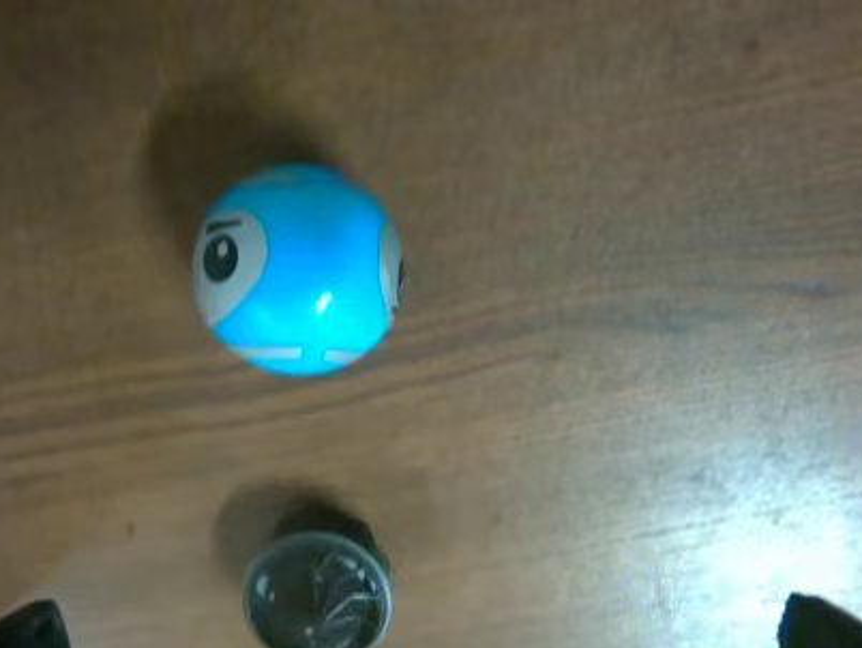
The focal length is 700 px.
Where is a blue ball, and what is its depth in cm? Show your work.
Location: (299, 247)
Edges: (194, 270), (402, 270)
Size in the image = 402 - 194 = 208 px
Actual size ~ 5.7 cm
Depth = focal length * actual size / size in the image = 700 * 5.7 / 208 = 19.2 cm
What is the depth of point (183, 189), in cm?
23.1
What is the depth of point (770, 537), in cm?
25.8
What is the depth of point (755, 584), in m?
0.263
